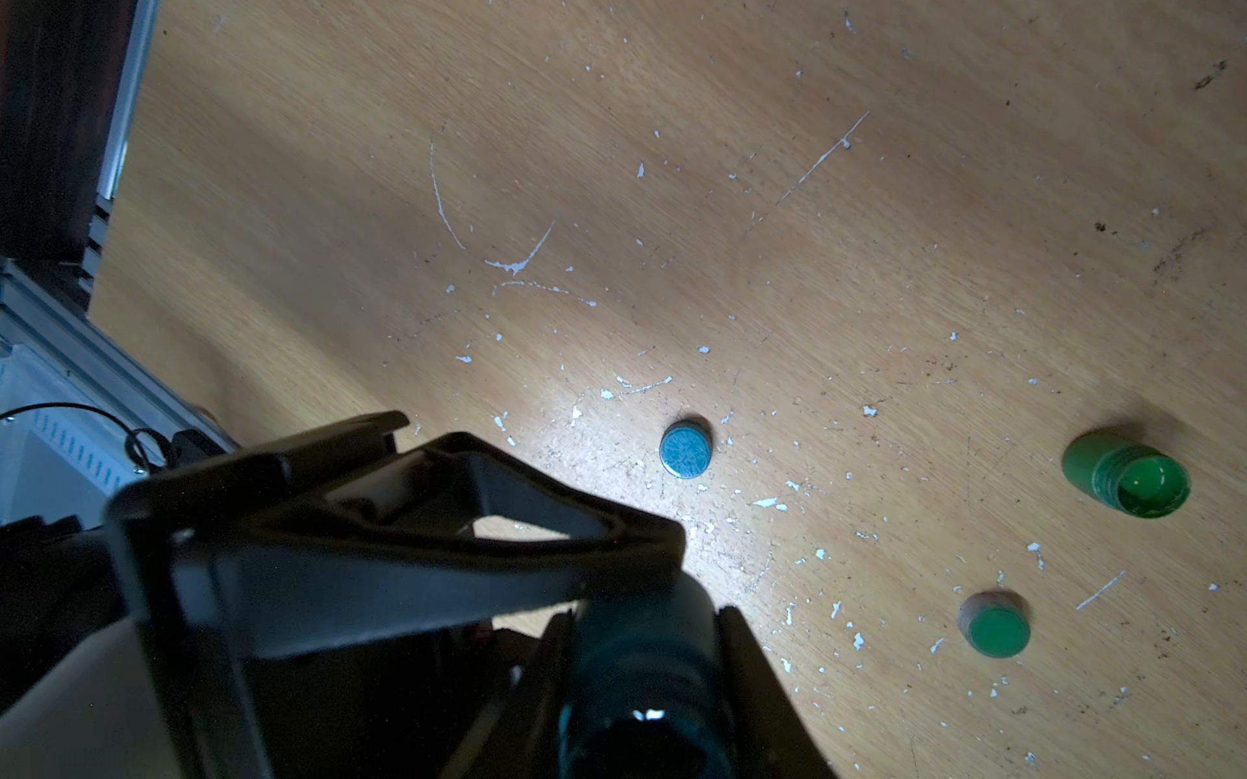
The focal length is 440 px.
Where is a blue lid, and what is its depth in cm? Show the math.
Position in the image: (686, 445)
Endpoints: (685, 422), (685, 478)
Span in the image = 478 - 422 = 56 px
Physical span ≈ 3.4 cm
Depth = focal length · physical span / span in the image = 440 · 3.4 / 56 = 26.7 cm
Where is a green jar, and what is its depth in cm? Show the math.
Position in the image: (1136, 480)
Endpoints: (1113, 507), (1138, 443)
Span in the image = √((1138 - 1113)² + (507 - 443)²) = 69 px
Physical span ≈ 3.2 cm
Depth = focal length · physical span / span in the image = 440 · 3.2 / 69 = 20.4 cm
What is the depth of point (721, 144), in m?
0.250
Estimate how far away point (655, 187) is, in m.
0.261
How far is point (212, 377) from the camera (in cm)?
35.7
